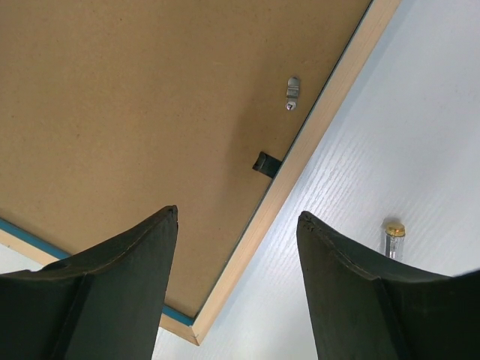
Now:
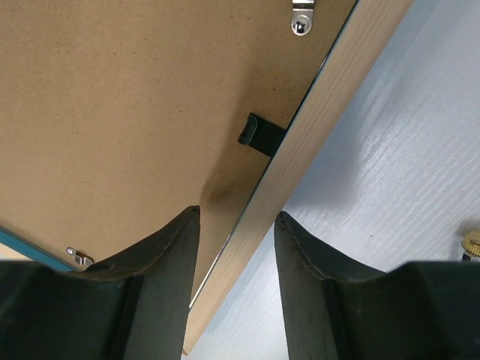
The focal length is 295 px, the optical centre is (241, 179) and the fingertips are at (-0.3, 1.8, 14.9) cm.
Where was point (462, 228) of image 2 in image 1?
[384, 222]
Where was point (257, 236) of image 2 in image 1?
[262, 231]
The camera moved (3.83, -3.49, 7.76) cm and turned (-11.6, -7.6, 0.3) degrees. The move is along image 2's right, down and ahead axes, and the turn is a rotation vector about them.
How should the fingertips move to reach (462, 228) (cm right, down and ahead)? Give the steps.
Match in image 1: (384, 222)
Lens distortion: small
Corrected for the turn = (384, 222) rotated by (11.6, 7.6, -0.3) degrees = (435, 162)
Shift in y = 162 - 228 = -66 px
Pixels from centre = 162 - 179 = -17 px
Depth = (focal length * move down - pixels from centre * move ahead) / shift = (295 * (-3.49) - (-17) * 7.76) / (-66) = (-1029.55 - (-131.92)) / (-66) = -897.63 / (-66) = 13.6 cm
Right of the camera: about 10.4 cm
Down from the camera: about 2.3 cm
Offset = (right, down, depth) - fingertips = (10.4, 2.3, 13.6) - (-0.3, 1.8, 14.9) = (10.7, 0.5, -1.3) cm
Would closing now pinch that exact spot? no
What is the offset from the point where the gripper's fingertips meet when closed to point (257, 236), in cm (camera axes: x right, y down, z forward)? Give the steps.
Match in image 1: (262, 231)
Lens distortion: small
Corrected for the turn = (262, 231) rotated by (11.6, 7.6, -0.3) degrees = (302, 171)
Shift in y = 171 - 236 = -65 px
Pixels from centre = 171 - 179 = -8 px
Depth = (focal length * move down - pixels from centre * move ahead) / shift = (295 * (-3.49) - (-8) * 7.76) / (-65) = (-1029.55 - (-62.08)) / (-65) = -967.47 / (-65) = 14.9 cm
Right of the camera = (x - centre x) * depth / focal length = (257 - 241) * 14.9 / 295 = 0.8 cm
Down from the camera = (y - centre y) * depth / focal length = (236 - 179) * 14.9 / 295 = 2.9 cm
Offset = (right, down, depth) - fingertips = (0.8, 2.9, 14.9) - (-0.3, 1.8, 14.9) = (1.1, 1.1, 0.0) cm
Would closing now pinch that exact spot? yes
